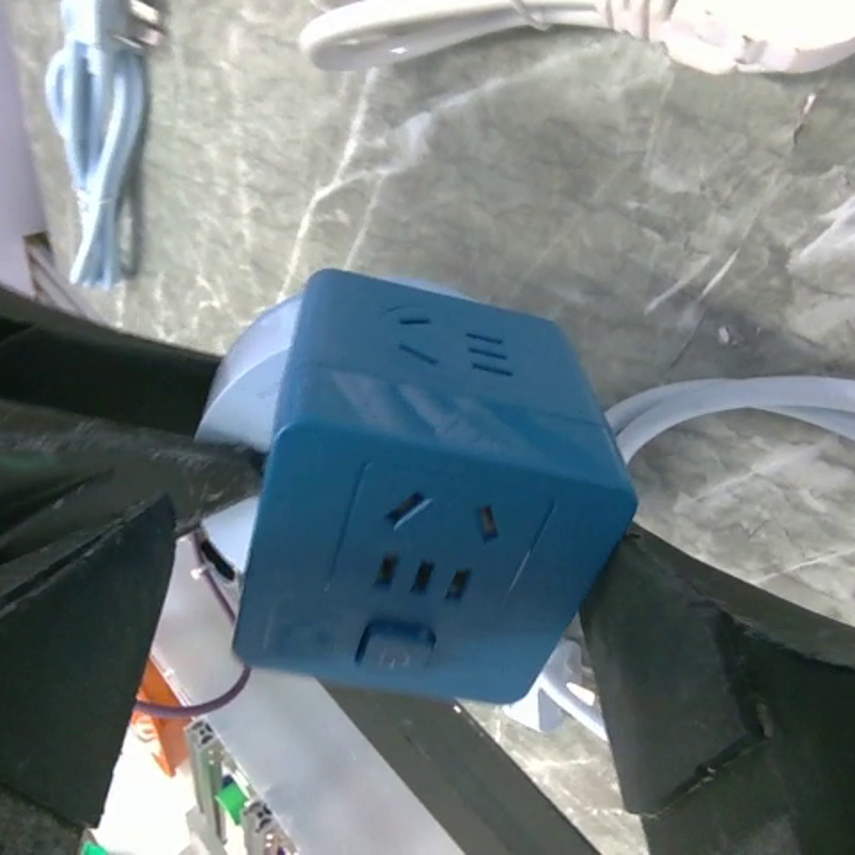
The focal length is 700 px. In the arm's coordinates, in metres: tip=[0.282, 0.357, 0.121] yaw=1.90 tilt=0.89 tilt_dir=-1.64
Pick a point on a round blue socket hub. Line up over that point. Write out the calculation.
Round blue socket hub: at (447, 499)
Spot straight below the gripper: (642, 362)
Offset right in the image: about 0.033 m (as if seen from straight overhead; perspective puts the point's pixel left of the landing spot)
Offset up in the image: about 0.028 m (as if seen from straight overhead; perspective puts the point's pixel below the landing spot)
Image right, in the arm's axes = (cos(yaw), sin(yaw)) = (cos(1.90), sin(1.90)) = (-0.323, 0.946)
Image up, in the arm's axes = (-sin(yaw), cos(yaw)) = (-0.946, -0.323)
Move = offset right * image right + offset up * image up = 0.033 * (-0.323, 0.946) + 0.028 * (-0.946, -0.323) = (-0.037, 0.022) m
New position = tip + move = (0.282, 0.357) + (-0.037, 0.022) = (0.245, 0.379) m
Distance to move = sqrt((-0.037)^2 + 0.022^2) = 0.043 m
Lined up before the move (within 0.02 m)? 0.043 >= 0.02, so no
